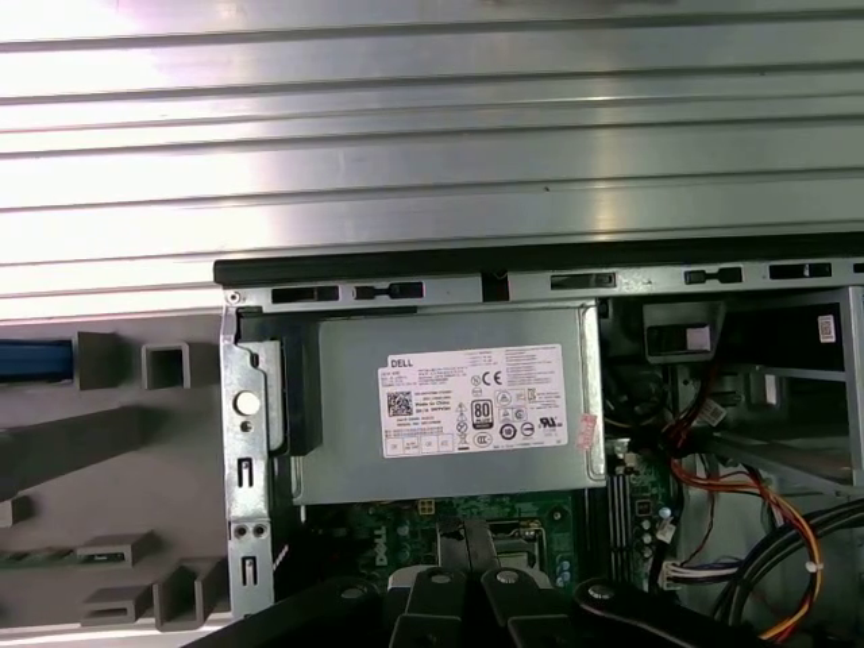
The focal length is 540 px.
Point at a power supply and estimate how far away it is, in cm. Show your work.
Position in the image: (451, 405)
Edges: (322, 409), (598, 394)
Size in pixels = sqrt((598 - 322)**2 + (409 - 394)**2) = 276 px
Actual size ~ 11.5 cm
Distance = focal length * actual size / size in pixels = 540 * 11.5 / 276 = 22.5 cm
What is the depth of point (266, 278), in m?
0.210
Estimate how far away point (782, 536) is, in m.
0.300
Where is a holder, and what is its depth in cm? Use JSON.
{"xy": [107, 446], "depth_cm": 33.1}
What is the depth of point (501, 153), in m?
0.387
